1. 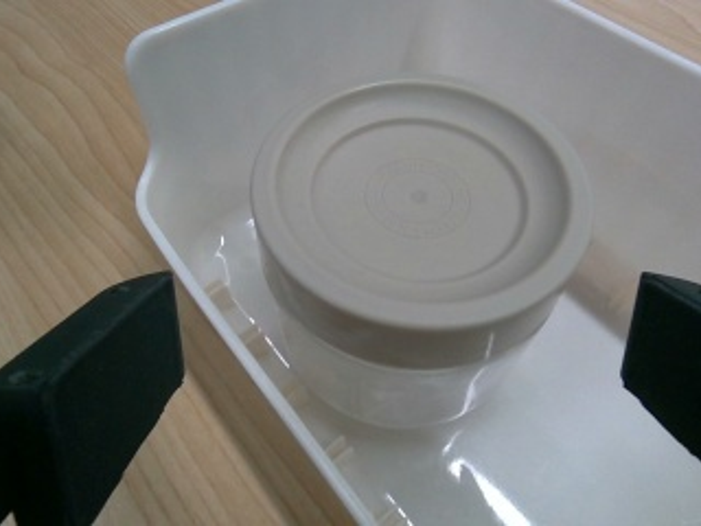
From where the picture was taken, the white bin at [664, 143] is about 0.146 metres away.
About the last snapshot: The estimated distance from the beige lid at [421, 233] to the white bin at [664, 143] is 0.095 metres.
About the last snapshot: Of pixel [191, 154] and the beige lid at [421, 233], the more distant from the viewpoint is pixel [191, 154].
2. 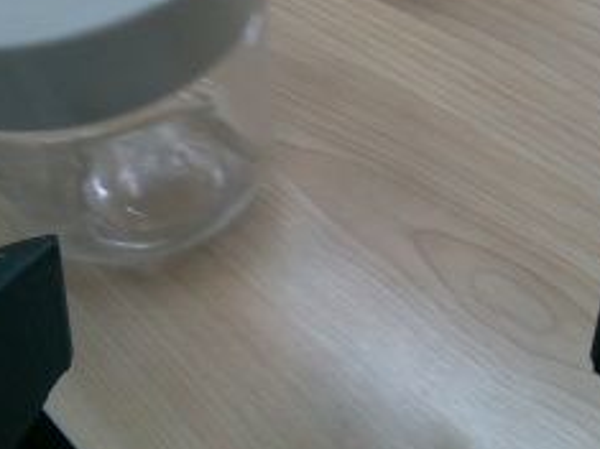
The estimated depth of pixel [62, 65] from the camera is 0.086 metres.
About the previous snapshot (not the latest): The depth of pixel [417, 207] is 0.114 metres.
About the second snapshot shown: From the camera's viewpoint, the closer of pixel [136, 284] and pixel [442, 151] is pixel [136, 284].
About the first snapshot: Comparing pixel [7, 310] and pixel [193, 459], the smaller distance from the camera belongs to pixel [193, 459].
